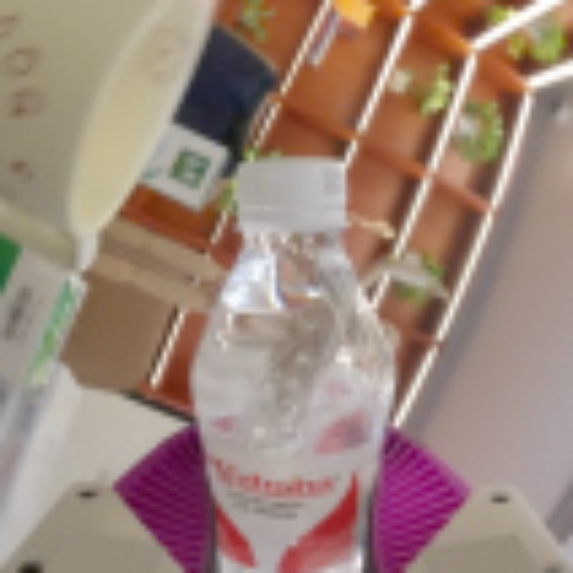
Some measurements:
What is the distance between the camera and pixel <78, 472>? (Unit: millimetres)
About 843 mm from the camera.
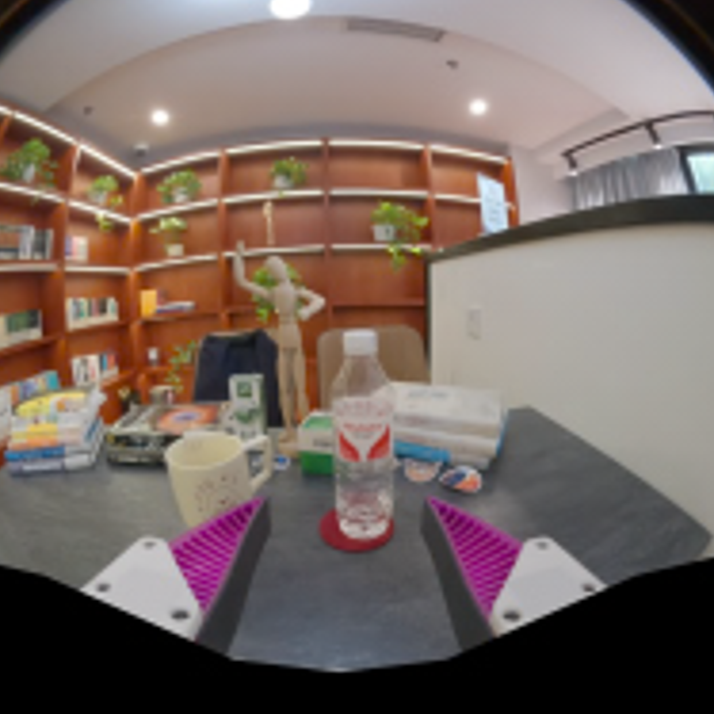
What is the distance between the camera and pixel <349, 628>? (Unit: millimetres)
About 211 mm from the camera.
